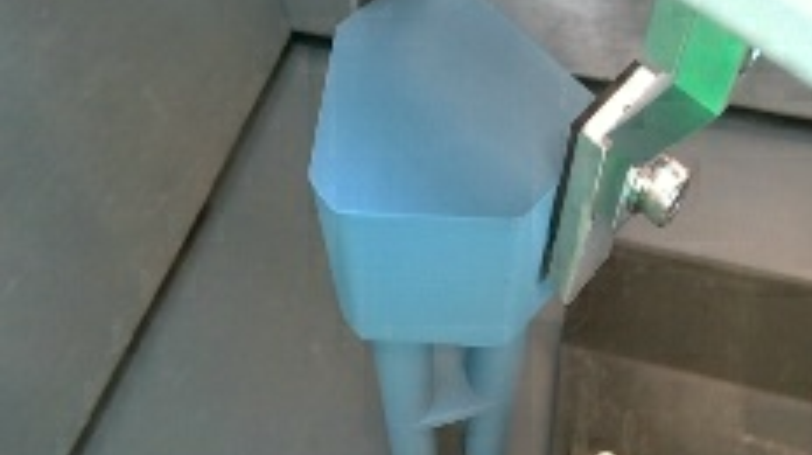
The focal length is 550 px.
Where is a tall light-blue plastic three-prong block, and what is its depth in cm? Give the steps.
Position in the image: (439, 145)
Edge pixels: (319, 207), (539, 250)
Apparent size = √((539 − 319)² + (250 − 207)²) = 224 px
True size ≈ 6.0 cm
Distance from the camera = focal length × true size ÷ apparent size = 550 × 6.0 ÷ 224 = 14.7 cm
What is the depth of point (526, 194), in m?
0.144
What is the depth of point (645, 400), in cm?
24.6
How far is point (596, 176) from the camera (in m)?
0.133
